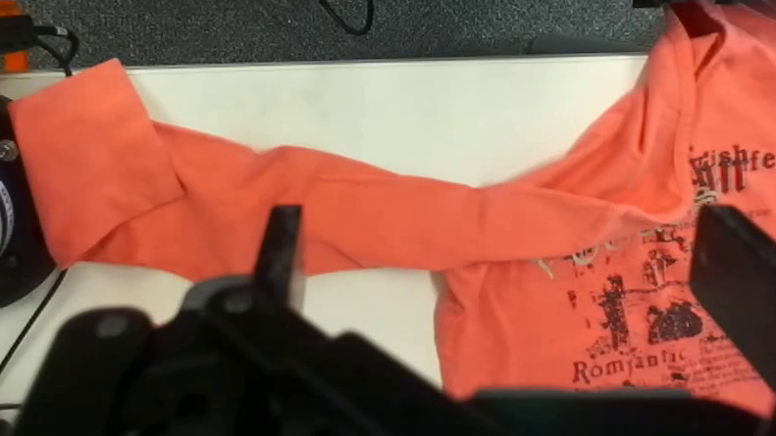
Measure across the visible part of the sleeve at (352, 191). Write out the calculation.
Physical size: about 47.4 cm
Endpoints: (22, 157), (657, 224)
Size in the image = sqrt((657 - 22)^2 + (224 - 157)^2) = 639 px
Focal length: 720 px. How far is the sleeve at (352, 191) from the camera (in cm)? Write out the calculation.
Distance = focal length * physical size / size in the image = 720 * 47.4 / 639 = 53.4 cm
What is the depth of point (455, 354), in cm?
58.8
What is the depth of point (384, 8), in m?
1.324
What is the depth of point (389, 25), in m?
1.332
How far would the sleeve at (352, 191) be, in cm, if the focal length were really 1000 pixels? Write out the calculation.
Distance = focal length * physical size / size in the image = 1000 * 47.4 / 639 = 74.2 cm
